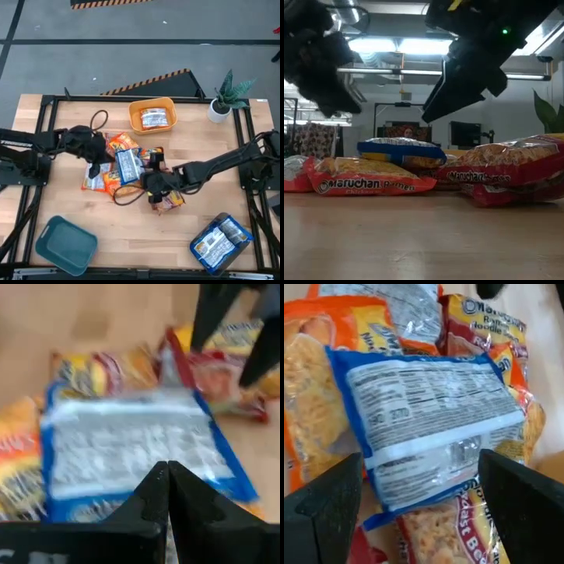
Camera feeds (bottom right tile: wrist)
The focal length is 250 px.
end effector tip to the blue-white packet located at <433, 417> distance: 59 mm
